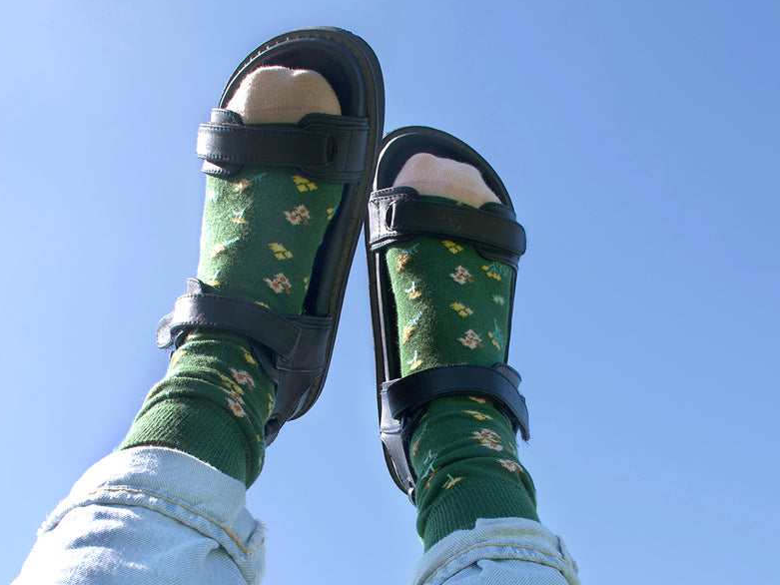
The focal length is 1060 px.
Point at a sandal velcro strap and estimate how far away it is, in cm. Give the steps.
Pixel: (268, 339)
Opposite edges: (178, 298), (319, 377)
Size in the image = √((319 - 178)² + (377 - 298)²) = 162 px
Actual size ≈ 8.8 cm
Distance = focal length · actual size / size in the image = 1060 · 8.8 / 162 = 57.6 cm
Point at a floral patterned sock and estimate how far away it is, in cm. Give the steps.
Pixel: (250, 270)
Opposite edges: (198, 456), (306, 70)
Size in the image = √((306 - 198)² + (456 - 70)²) = 401 px
Actual size ≈ 24.2 cm
Distance = focal length · actual size / size in the image = 1060 · 24.2 / 401 = 64.0 cm
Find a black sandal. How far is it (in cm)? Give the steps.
Pixel: (313, 159)
Opposite edges: (267, 441), (325, 27)
Size in the image = √((325 - 267)² + (441 - 27)²) = 418 px
Actual size ≈ 26.8 cm
Distance = focal length · actual size / size in the image = 1060 · 26.8 / 418 = 68.0 cm
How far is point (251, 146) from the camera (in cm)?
68.1
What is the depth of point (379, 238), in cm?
72.2
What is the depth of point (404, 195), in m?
0.705
